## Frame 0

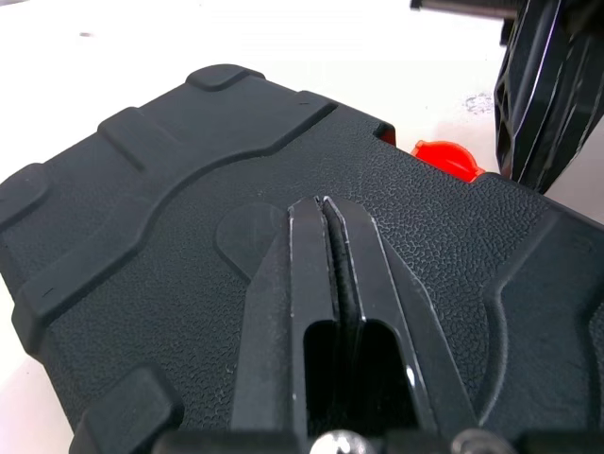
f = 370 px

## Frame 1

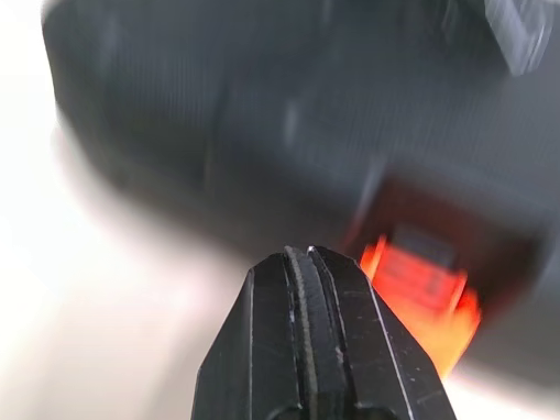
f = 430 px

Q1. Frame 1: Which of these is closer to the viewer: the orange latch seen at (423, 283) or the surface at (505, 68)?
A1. the orange latch seen at (423, 283)

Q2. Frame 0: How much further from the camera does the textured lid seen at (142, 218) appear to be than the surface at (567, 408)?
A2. approx. 4.7cm

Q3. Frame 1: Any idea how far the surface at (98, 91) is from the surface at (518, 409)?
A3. approx. 14.4cm

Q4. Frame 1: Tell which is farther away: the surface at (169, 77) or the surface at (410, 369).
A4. the surface at (169, 77)

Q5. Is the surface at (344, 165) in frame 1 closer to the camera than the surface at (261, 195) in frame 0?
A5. yes

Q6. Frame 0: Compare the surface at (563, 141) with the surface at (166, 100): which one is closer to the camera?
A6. the surface at (563, 141)

